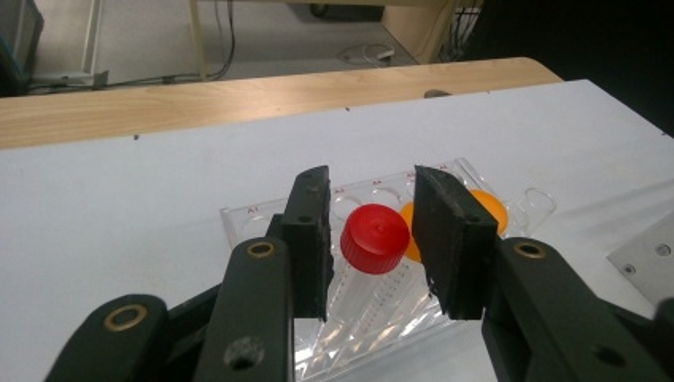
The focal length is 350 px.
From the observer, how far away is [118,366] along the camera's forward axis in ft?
0.154

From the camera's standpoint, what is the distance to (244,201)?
0.872 ft

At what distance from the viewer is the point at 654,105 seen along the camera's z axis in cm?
82.5

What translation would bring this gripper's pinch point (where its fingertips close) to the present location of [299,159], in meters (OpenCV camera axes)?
(-0.042, -0.029, 0.193)

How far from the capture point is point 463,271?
77 millimetres

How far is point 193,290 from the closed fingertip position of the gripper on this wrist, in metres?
0.155

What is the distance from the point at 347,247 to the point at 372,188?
0.196 metres

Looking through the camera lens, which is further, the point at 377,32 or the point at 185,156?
the point at 377,32

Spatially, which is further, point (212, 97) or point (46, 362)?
point (212, 97)

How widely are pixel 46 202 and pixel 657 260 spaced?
44.1 cm

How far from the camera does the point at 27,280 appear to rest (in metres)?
0.203

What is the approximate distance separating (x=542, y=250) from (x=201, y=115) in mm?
347

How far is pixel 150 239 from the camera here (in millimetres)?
232

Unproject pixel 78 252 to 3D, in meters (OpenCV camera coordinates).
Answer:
(-0.165, 0.039, 0.219)

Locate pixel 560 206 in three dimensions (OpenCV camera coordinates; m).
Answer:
(0.208, 0.014, 0.319)

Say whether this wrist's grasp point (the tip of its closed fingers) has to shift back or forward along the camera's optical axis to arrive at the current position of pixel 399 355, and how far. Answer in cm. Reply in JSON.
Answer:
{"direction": "forward", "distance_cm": 9.6}

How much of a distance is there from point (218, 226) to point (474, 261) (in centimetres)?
20.7

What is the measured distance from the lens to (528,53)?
1146 millimetres

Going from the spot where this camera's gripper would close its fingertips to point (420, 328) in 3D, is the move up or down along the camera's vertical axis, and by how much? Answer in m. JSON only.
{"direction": "down", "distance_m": 0.085}

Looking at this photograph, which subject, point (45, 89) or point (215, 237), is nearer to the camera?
point (215, 237)

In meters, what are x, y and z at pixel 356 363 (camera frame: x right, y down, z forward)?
(0.012, 0.101, 0.201)

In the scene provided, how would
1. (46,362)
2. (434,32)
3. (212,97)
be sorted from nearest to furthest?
1. (46,362)
2. (212,97)
3. (434,32)

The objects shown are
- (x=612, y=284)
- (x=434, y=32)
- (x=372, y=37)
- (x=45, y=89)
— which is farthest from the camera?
(x=372, y=37)

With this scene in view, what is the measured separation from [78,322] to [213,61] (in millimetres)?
1642

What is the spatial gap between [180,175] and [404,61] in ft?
6.213

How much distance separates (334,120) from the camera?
0.349 metres

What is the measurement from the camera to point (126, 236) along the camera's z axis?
0.758ft
